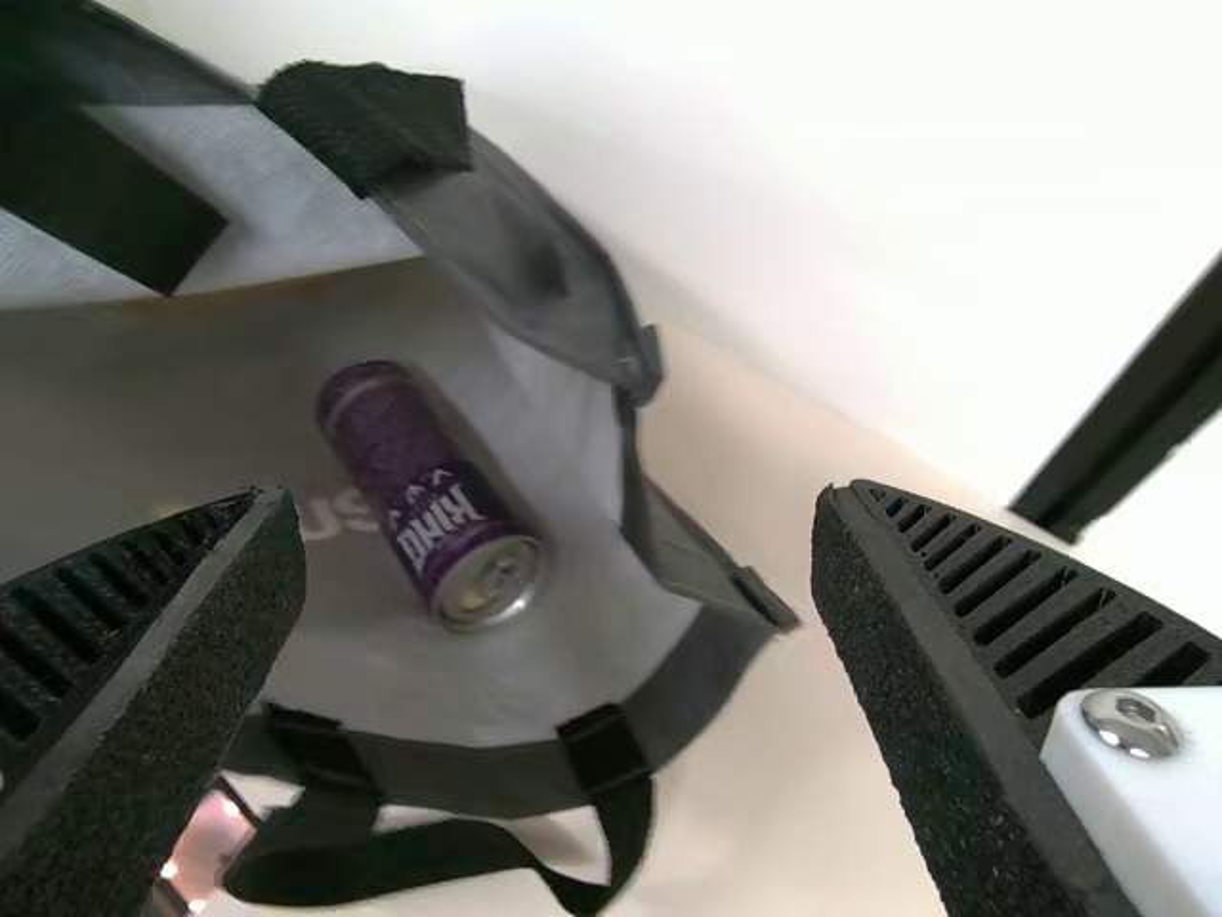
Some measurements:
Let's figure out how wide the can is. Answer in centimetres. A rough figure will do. 5 cm, roughly.
